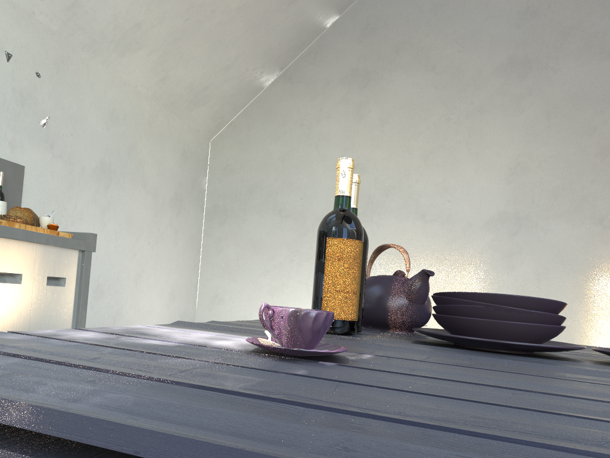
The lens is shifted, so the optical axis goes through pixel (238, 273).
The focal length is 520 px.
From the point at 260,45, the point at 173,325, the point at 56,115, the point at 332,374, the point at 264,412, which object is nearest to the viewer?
the point at 264,412

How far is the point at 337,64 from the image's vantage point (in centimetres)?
487

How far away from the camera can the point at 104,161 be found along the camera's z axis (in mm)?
3760

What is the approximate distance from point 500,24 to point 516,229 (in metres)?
1.74

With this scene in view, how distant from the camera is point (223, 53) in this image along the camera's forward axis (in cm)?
434

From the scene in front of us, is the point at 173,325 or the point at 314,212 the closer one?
the point at 173,325

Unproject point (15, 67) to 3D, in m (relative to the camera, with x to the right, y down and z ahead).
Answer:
(-1.27, -1.17, 2.96)

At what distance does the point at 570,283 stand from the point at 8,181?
4.08 meters

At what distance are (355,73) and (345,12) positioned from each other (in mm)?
603

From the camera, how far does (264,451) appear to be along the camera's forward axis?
225mm

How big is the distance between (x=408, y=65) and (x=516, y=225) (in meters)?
1.68

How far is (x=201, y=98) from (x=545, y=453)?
15.5ft

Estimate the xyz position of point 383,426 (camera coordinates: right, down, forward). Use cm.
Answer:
(8, 9, 29)

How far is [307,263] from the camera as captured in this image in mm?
4861

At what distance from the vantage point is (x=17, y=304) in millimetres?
2379

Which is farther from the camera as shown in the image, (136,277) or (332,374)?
(136,277)

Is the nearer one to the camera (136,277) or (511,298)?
(511,298)

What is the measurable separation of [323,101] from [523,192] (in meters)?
1.91

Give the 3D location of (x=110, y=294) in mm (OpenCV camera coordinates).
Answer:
(-981, 161, 3923)

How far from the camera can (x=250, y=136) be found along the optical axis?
5.16 metres

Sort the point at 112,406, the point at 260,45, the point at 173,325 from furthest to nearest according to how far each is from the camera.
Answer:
the point at 260,45, the point at 173,325, the point at 112,406

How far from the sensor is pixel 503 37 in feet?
14.3

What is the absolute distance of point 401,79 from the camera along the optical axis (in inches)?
183
